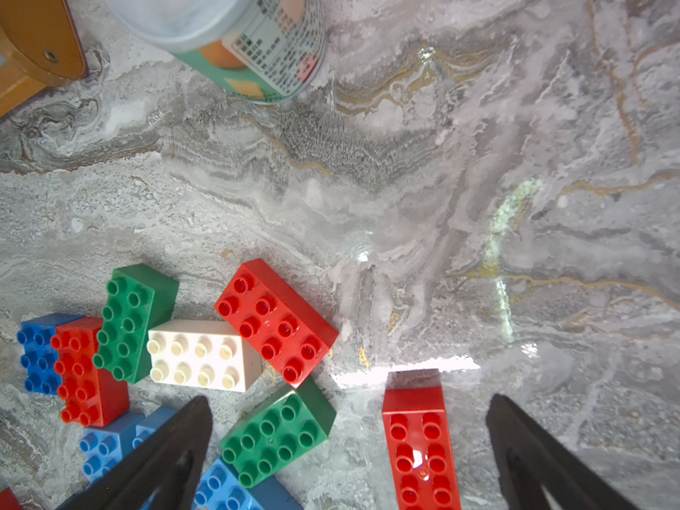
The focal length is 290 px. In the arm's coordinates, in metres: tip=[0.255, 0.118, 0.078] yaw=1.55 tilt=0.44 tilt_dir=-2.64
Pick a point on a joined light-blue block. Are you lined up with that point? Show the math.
Joined light-blue block: pixel (106, 441)
Going straight down, the gripper lands at: (376, 336)
Offset right in the image: about -0.178 m
Offset up in the image: about -0.080 m
Image right, in the arm's axes = (cos(yaw), sin(yaw)) = (cos(1.55), sin(1.55)) = (0.021, 1.000)
Image up, in the arm's axes = (-sin(yaw), cos(yaw)) = (-1.000, 0.021)
Move = offset right * image right + offset up * image up = -0.178 * (0.021, 1.000) + (-0.080) * (-1.000, 0.021) = (0.076, -0.180) m
Target = tip + move = (0.255, 0.118) + (0.076, -0.180) = (0.331, -0.062) m
Distance to move = sqrt(0.076^2 + (-0.180)^2) = 0.195 m
Lined up (within 0.02 m)? 0.195 >= 0.02, so no
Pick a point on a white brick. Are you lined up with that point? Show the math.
White brick: pixel (200, 353)
Going straight down, the gripper lands at: (376, 336)
Offset right in the image: about -0.099 m
Offset up in the image: about -0.012 m
Image right, in the arm's axes = (cos(yaw), sin(yaw)) = (cos(1.55), sin(1.55)) = (0.021, 1.000)
Image up, in the arm's axes = (-sin(yaw), cos(yaw)) = (-1.000, 0.021)
Move = offset right * image right + offset up * image up = -0.099 * (0.021, 1.000) + (-0.012) * (-1.000, 0.021) = (0.010, -0.099) m
Target = tip + move = (0.255, 0.118) + (0.010, -0.099) = (0.265, 0.019) m
Distance to move = sqrt(0.010^2 + (-0.099)^2) = 0.100 m
Lined up (within 0.02 m)? 0.100 >= 0.02, so no
